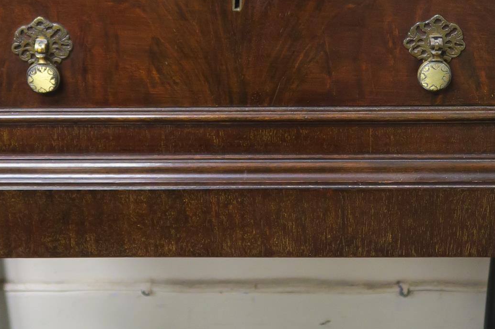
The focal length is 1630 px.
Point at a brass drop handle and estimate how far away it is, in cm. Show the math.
Position in the image: (435, 50)
Edge pixels: (433, 91), (436, 16)
Size in the image = √((436 - 433)² + (91 - 16)²) = 75 px
Physical size ≈ 7.1 cm
Distance from the camera = focal length · physical size / size in the image = 1630 · 7.1 / 75 = 154.3 cm
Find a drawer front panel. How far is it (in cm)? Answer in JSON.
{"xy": [234, 40], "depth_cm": 152.5}
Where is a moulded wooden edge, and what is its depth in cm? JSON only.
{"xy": [223, 169], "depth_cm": 155.2}
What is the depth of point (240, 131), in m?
1.552
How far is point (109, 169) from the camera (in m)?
1.552
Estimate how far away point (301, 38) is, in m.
1.525
